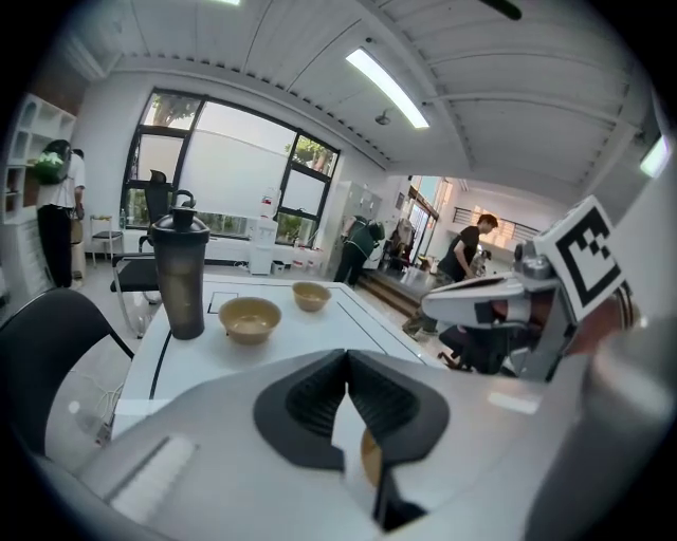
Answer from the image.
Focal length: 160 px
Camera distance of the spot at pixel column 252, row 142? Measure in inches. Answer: 79.0 inches.
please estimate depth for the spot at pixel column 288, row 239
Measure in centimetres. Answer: 322.1 centimetres.
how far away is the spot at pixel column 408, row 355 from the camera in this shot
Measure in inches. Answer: 14.1 inches.
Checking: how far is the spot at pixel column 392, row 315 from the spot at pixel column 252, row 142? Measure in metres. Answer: 3.677 metres.
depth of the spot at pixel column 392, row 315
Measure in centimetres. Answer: 240.2 centimetres.
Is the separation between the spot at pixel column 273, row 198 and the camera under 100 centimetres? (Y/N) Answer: N.
